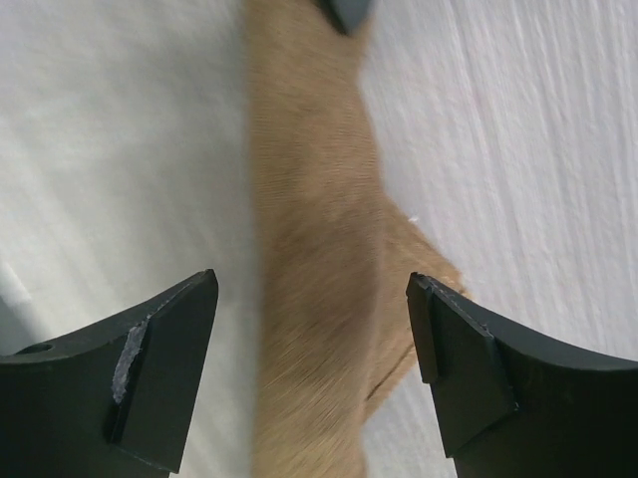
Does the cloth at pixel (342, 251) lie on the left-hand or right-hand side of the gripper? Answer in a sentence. Measured against the claw, the cloth at pixel (342, 251) lies right.
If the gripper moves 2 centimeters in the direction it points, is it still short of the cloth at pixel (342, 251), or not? yes
